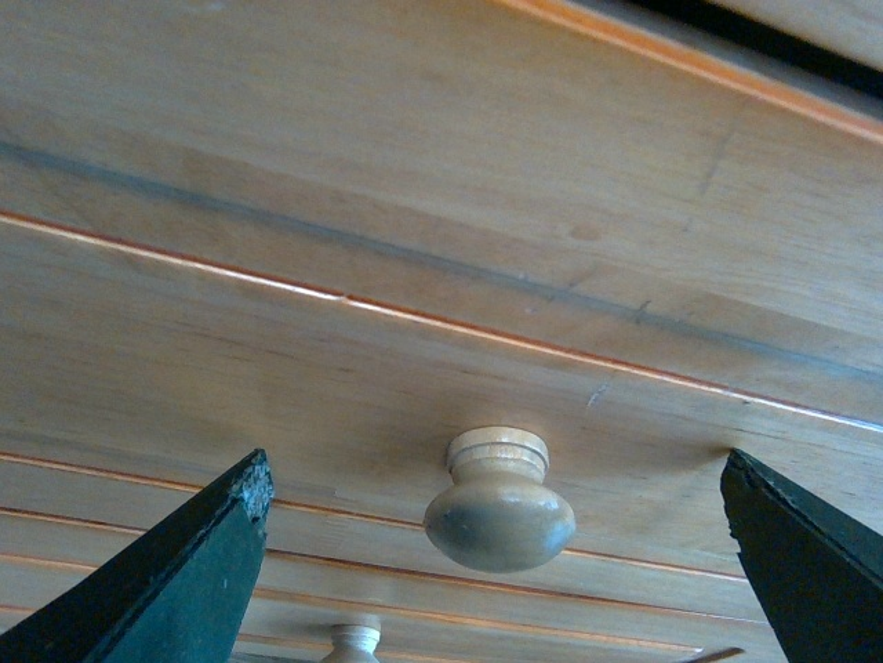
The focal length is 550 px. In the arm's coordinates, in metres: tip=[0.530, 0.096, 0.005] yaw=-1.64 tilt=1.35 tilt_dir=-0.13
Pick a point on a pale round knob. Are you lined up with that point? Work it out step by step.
Pale round knob: at (498, 506)
Where the gripper would land if lowered vertically: (485, 461)
Error right in the picture ≈ -0.002 m
Error up in the picture ≈ -0.013 m
Picture right, in the arm's axes = (cos(yaw), sin(yaw)) = (cos(-1.64), sin(-1.64)) = (-0.069, -0.998)
Picture up, in the arm's axes = (-sin(yaw), cos(yaw)) = (0.998, -0.069)
Move = error right × picture right + error up × picture up = -0.002 × (-0.069, -0.998) + (-0.013) × (0.998, -0.069) = (-0.013, 0.003) m
New position = tip + move = (0.530, 0.096) + (-0.013, 0.003) = (0.517, 0.099) m
Length of the move = √((-0.013)² + 0.003²) = 0.013 m
Lined up (within 0.02 m)? 0.013 < 0.02, so yes
